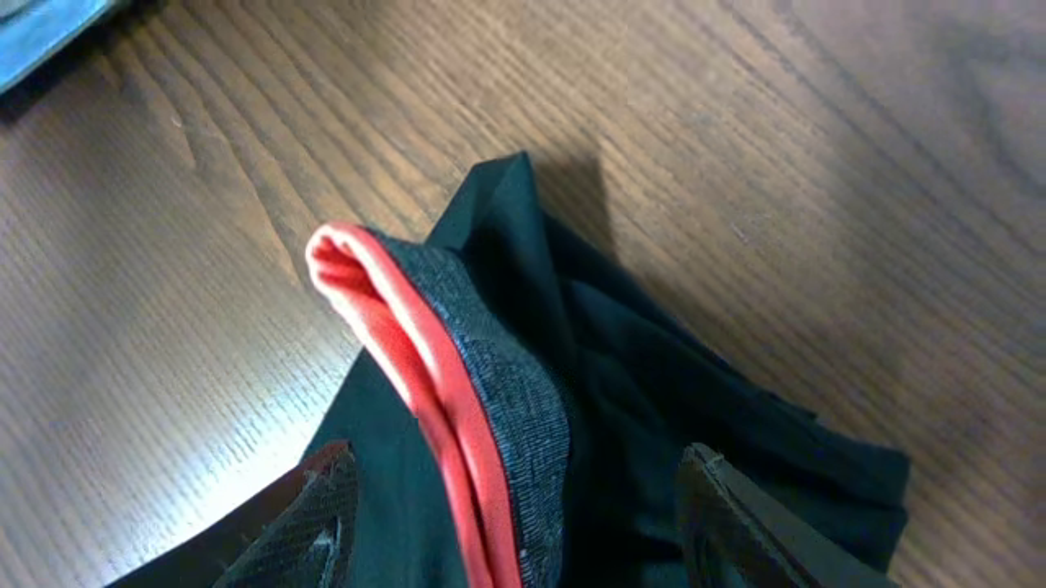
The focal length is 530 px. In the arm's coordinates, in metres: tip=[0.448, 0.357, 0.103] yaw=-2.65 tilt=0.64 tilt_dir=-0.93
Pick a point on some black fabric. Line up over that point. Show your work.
Black fabric: at (656, 397)
Going straight down, the gripper lands at: (527, 471)
Offset right in the image ≈ 0.036 m
Offset up in the image ≈ 0.017 m
Image right, in the arm's axes = (cos(yaw), sin(yaw)) = (cos(-2.65), sin(-2.65)) = (-0.882, -0.472)
Image up, in the arm's axes = (-sin(yaw), cos(yaw)) = (0.472, -0.882)
Move = offset right × image right + offset up × image up = 0.036 × (-0.882, -0.472) + 0.017 × (0.472, -0.882) = (-0.024, -0.032) m
Goal = tip + move = (0.448, 0.357) + (-0.024, -0.032) = (0.424, 0.325) m
Distance to move = √((-0.024)² + (-0.032)²) = 0.040 m
Lined up to begin with (within 0.02 m)? 0.040 ≥ 0.02, so no
